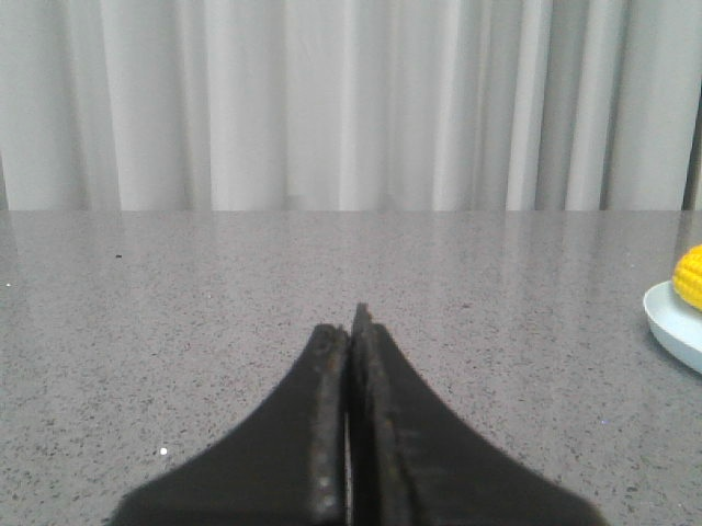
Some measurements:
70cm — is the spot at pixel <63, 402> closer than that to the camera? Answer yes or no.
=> yes
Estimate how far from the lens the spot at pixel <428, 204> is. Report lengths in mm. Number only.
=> 767
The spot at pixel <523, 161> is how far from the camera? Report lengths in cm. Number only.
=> 74.0
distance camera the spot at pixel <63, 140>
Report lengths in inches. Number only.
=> 29.1
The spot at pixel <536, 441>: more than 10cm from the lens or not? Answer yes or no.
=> yes
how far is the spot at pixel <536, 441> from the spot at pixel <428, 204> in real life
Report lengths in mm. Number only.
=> 518
